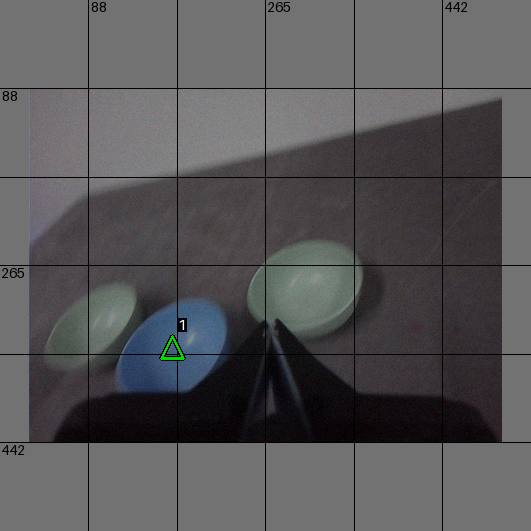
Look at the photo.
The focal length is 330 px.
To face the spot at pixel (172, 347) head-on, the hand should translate 12.9 cm to the left and 18.8 cm down.
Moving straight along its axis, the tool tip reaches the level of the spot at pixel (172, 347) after 25.5 cm.
